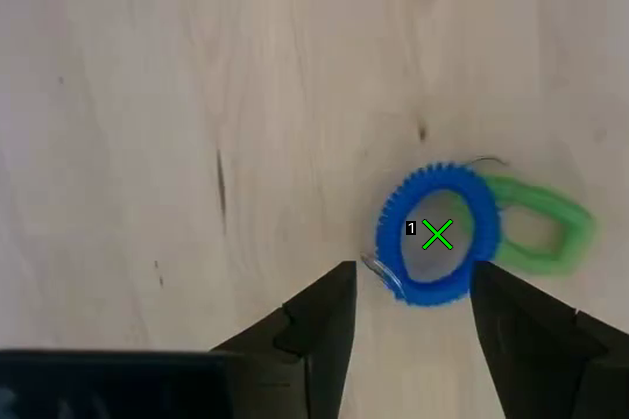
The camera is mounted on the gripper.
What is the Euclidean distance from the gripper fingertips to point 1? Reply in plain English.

The straight-line distance between the gripper tips and point 1 is 50mm.

